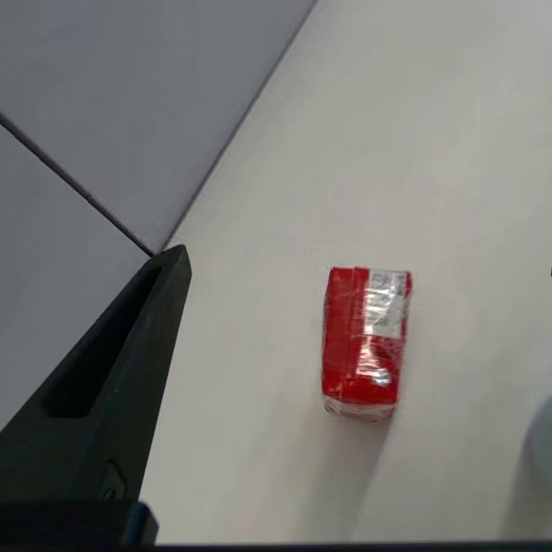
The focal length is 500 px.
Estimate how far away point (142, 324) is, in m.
0.091
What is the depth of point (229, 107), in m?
0.302
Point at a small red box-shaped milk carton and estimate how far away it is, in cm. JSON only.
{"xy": [366, 303], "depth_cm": 18.0}
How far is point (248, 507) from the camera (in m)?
0.242
